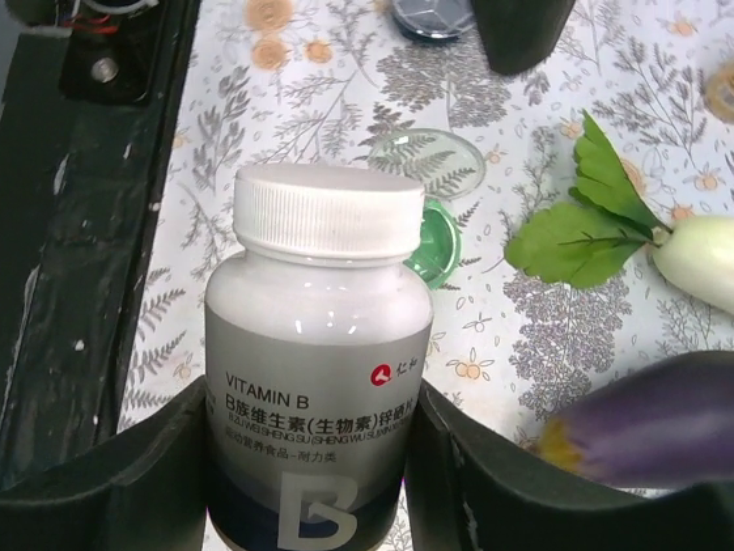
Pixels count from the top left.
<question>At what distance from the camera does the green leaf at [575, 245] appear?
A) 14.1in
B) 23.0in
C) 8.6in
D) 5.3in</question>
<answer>A</answer>
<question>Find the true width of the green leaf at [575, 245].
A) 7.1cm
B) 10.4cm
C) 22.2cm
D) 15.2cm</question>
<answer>A</answer>
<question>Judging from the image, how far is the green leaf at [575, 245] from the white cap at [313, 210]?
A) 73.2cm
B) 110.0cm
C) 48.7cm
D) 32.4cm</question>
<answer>D</answer>
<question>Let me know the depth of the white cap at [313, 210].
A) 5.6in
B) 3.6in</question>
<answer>B</answer>
